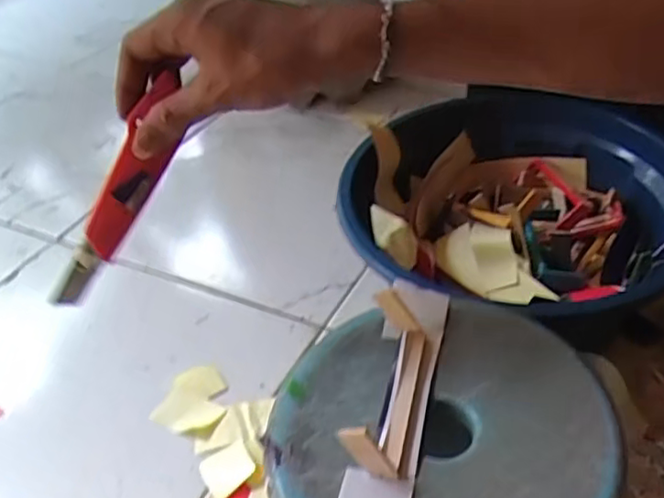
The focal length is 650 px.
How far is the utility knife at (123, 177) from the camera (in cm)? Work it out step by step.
Opposite edges: (176, 68), (77, 302)
Physical size parallel to the image plane ~ 16.6 cm
Size in the image = sqrt((176 - 77)**2 + (302 - 68)**2) = 254 px
Distance from the camera = focal length * physical size / size in the image = 650 * 16.6 / 254 = 42.5 cm
